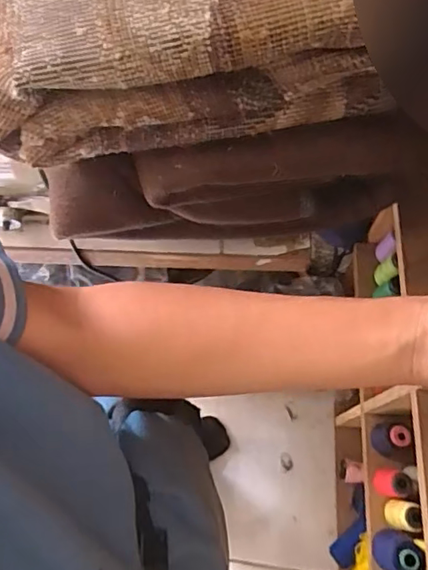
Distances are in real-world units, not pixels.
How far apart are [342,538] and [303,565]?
0.125 meters

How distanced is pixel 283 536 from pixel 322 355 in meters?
1.102

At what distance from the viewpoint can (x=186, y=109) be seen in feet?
1.394

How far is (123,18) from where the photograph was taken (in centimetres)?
37.0

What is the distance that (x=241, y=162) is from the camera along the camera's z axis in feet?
1.665

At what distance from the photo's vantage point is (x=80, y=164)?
0.522 meters

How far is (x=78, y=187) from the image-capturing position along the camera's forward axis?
0.534 m

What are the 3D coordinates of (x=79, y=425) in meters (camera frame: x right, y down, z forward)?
(-0.077, 0.075, 0.307)

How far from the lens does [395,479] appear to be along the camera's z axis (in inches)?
35.19

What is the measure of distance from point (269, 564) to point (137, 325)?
1.133m

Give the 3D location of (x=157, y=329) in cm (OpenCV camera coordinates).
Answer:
(-3.6, 2.4, 32.9)

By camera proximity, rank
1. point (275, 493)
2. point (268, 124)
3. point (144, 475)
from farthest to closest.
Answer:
point (275, 493) → point (268, 124) → point (144, 475)

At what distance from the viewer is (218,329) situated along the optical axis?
32.9 cm

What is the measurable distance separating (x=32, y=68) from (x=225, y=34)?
15.0 centimetres

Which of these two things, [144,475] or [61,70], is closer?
[61,70]

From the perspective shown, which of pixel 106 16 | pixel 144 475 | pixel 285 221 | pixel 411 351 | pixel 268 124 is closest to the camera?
pixel 411 351

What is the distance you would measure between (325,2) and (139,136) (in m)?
0.197

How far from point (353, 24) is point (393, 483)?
0.756 metres

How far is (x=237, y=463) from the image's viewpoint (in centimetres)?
133.5

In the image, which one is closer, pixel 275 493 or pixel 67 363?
pixel 67 363

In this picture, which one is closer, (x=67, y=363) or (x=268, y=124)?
(x=67, y=363)

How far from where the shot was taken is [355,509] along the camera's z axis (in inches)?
48.52

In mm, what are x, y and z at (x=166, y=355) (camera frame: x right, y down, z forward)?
(-30, 40, 332)
